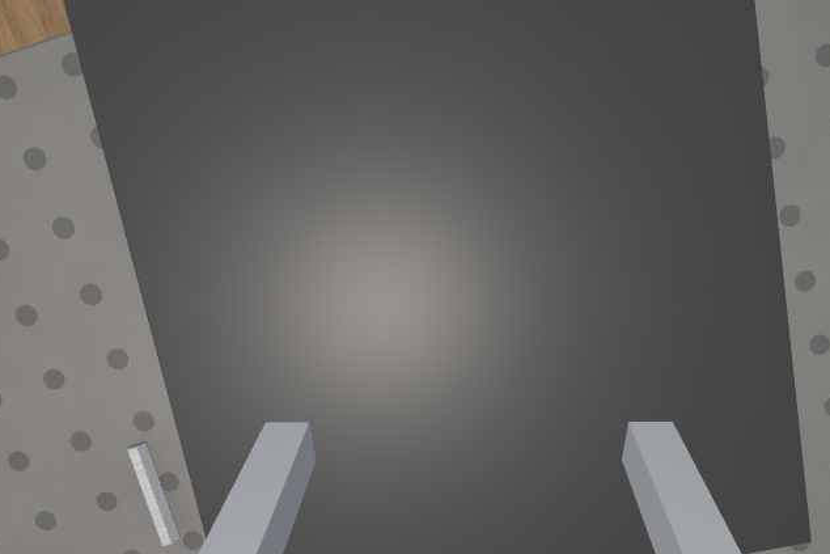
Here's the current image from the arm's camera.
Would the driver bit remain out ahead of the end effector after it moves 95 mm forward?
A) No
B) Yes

A)

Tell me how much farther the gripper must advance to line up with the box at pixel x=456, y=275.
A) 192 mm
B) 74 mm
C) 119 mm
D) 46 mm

D)

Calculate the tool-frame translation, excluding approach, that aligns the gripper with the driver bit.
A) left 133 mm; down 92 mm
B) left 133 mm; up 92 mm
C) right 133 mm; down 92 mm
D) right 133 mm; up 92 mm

A)

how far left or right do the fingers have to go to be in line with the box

Left 3 mm

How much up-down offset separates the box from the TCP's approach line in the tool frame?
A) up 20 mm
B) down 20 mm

A)

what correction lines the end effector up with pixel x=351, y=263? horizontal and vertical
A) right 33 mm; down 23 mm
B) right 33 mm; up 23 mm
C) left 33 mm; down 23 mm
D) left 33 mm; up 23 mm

D)

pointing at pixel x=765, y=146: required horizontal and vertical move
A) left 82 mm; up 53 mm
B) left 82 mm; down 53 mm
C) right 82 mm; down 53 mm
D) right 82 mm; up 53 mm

D)

